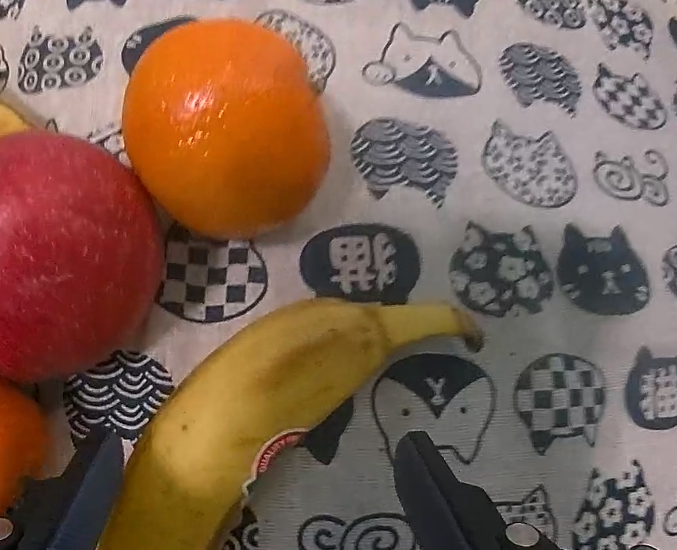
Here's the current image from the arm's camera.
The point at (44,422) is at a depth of 113 mm.
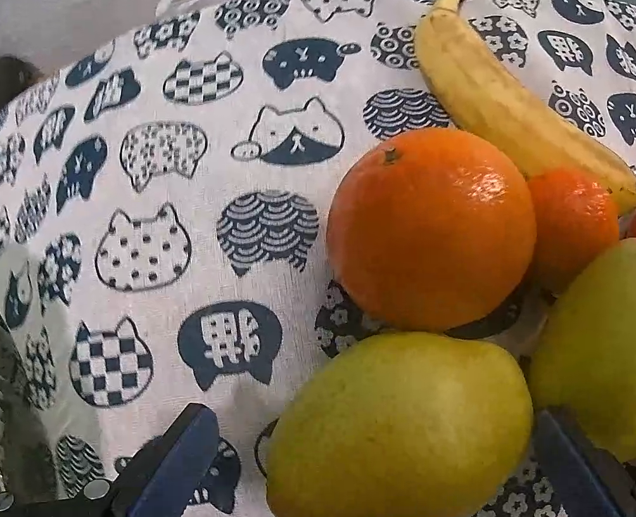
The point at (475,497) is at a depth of 83 mm.
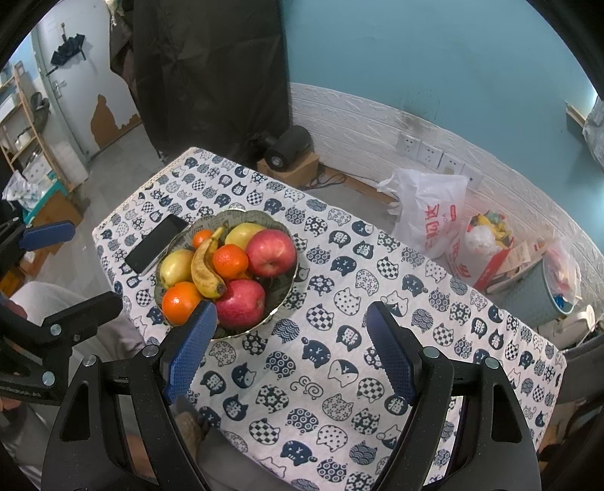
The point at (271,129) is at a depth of 917 mm.
